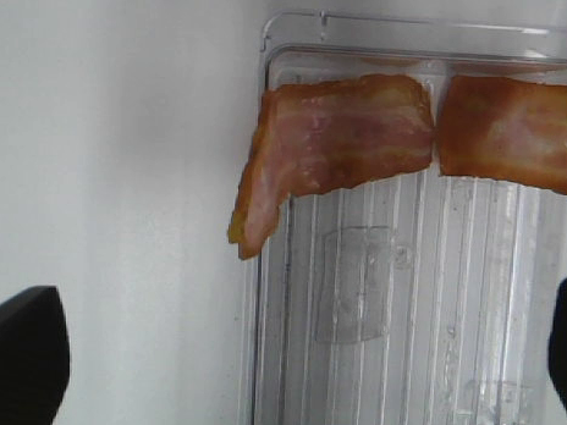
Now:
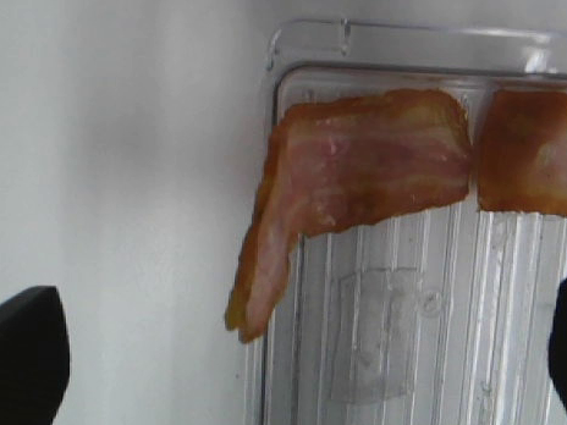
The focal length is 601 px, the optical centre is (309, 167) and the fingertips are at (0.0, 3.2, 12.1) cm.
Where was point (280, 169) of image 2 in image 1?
[270, 123]
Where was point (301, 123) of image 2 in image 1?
[289, 101]
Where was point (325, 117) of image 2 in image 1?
[310, 97]
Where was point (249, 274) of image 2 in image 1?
[246, 199]
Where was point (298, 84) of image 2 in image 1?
[288, 71]
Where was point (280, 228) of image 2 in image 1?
[271, 181]
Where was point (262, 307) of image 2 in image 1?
[256, 234]
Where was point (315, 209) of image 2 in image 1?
[302, 173]
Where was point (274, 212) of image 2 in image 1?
[267, 159]
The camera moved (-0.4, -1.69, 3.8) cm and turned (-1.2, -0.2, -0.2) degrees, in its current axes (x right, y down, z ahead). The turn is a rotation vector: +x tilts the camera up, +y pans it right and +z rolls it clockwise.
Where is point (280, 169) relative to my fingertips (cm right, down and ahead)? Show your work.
Same point in image 1: (270, 123)
Lens distortion: small
Without the rotation = (270, 123) rotated by (1.2, 0.2, 0.2) degrees = (272, 110)
Shift in y = 110 - 169 = -59 px
Pixels from centre = 110 - 167 = -57 px
Depth = (focal length × move down - pixels from centre × move ahead) / shift = (601 × (-1.69) - (-57) × 3.8) / (-59) = (-1015.69 - (-216.6)) / (-59) = -799.09 / (-59) = 13.5 cm
Right of the camera = (x - centre x) × depth / focal length = (280 - 309) × 13.5 / 601 = -0.7 cm
Down from the camera = (y - centre y) × depth / focal length = (169 - 167) × 13.5 / 601 = 0.0 cm
Offset = (right, down, depth) - fingertips = (-0.7, 0.0, 13.5) - (0.0, 3.2, 12.1) = (-0.7, -3.2, 1.4) cm
Between the fingers? no
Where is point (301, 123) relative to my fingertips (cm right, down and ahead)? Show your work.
Same point in image 1: (289, 101)
Lens distortion: small
Without the rotation = (289, 101) rotated by (1.2, 0.2, 0.2) degrees = (291, 88)
Shift in y = 88 - 123 = -35 px
Pixels from centre = 88 - 167 = -79 px
Depth = (focal length × move down - pixels from centre × move ahead) / shift = (601 × (-1.69) - (-79) × 3.8) / (-35) = (-1015.69 - (-300.2)) / (-35) = -715.49 / (-35) = 20.4 cm
Right of the camera = (x - centre x) × depth / focal length = (301 - 309) × 20.4 / 601 = -0.3 cm
Down from the camera = (y - centre y) × depth / focal length = (123 - 167) × 20.4 / 601 = -1.5 cm
Offset = (right, down, depth) - fingertips = (-0.3, -1.5, 20.4) - (0.0, 3.2, 12.1) = (-0.3, -4.7, 8.3) cm
Between the fingers? no
